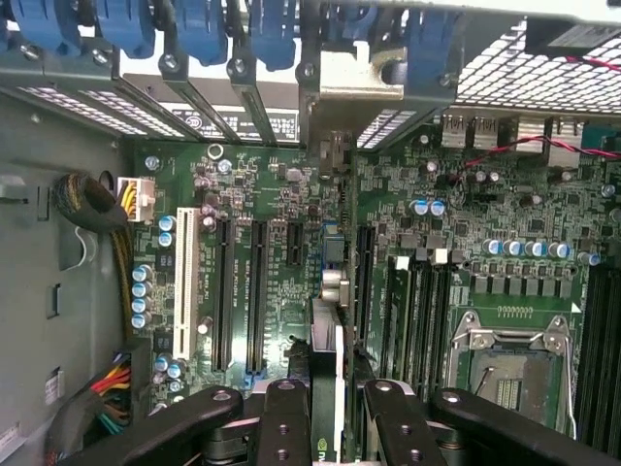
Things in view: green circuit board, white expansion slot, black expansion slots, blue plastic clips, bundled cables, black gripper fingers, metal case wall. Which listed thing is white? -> Slot
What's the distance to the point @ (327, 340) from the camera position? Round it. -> 14 centimetres
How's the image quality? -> Fairly clear, slightly soft
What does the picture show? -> A black robotic gripper holds an upright card over a green circuit board inside an open computer case.
